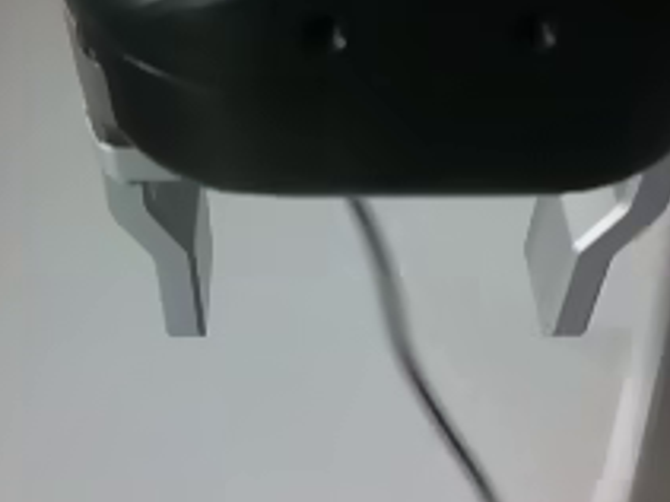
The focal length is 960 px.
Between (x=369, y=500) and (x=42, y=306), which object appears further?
(x=42, y=306)

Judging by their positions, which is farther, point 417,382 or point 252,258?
point 252,258

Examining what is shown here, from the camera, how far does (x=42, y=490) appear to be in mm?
346

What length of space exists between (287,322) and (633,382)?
12.6cm

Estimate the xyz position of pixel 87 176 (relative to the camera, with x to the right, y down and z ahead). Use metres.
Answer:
(-0.109, -0.033, 0.421)

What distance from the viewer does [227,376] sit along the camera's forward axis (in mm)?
359

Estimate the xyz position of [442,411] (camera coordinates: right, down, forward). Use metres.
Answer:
(0.038, 0.057, 0.340)

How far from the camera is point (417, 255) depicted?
0.373m

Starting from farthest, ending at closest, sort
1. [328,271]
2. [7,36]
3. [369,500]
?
[7,36] > [328,271] > [369,500]

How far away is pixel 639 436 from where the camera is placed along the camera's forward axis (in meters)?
0.321

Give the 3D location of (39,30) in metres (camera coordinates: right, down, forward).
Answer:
(-0.145, -0.108, 0.472)

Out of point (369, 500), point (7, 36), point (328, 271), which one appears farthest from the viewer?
point (7, 36)

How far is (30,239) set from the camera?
0.406 m

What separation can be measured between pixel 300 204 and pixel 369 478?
0.389 ft

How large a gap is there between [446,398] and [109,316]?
13.8 cm

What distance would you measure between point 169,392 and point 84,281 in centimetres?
6.6

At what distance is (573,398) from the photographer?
1.098 ft

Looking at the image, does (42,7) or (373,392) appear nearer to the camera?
(373,392)

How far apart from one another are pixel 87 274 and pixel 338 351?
112 millimetres

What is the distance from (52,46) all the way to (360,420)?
0.249 m

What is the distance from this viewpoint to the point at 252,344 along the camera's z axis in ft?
1.194

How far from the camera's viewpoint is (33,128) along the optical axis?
1.442 feet

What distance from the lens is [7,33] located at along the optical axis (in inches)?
18.72
